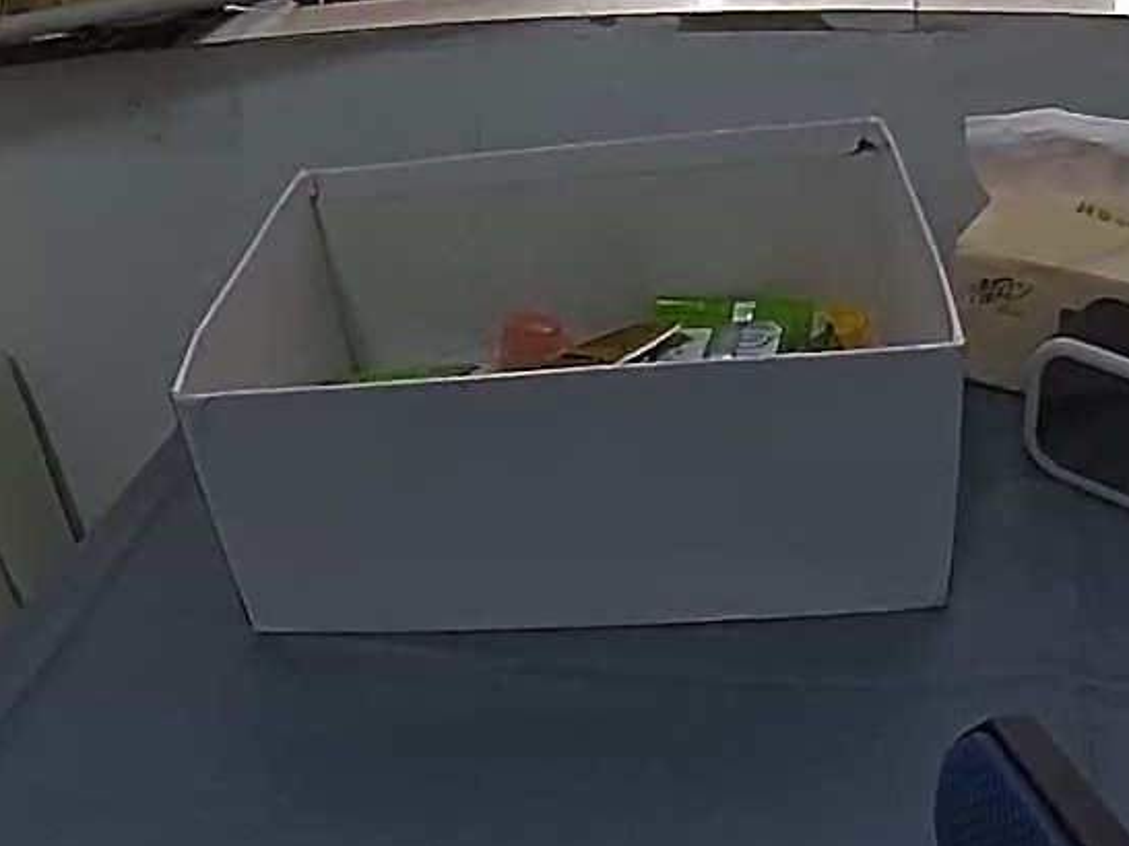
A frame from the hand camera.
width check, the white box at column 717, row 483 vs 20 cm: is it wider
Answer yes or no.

yes

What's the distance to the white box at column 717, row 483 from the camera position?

~44.0 cm

